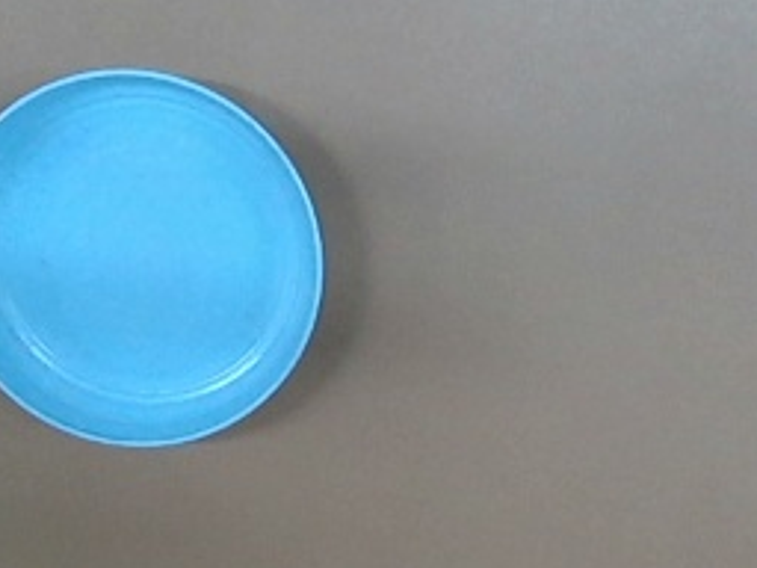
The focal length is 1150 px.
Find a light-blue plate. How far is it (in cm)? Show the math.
Pixel: (128, 226)
Endpoints: (131, 72), (131, 445)
Apparent size = 445 - 72 = 373 px
True size ≈ 19.4 cm
Depth = focal length · true size / apparent size = 1150 · 19.4 / 373 = 59.8 cm
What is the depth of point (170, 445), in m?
0.595
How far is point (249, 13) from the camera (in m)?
0.581
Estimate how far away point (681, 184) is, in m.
0.592
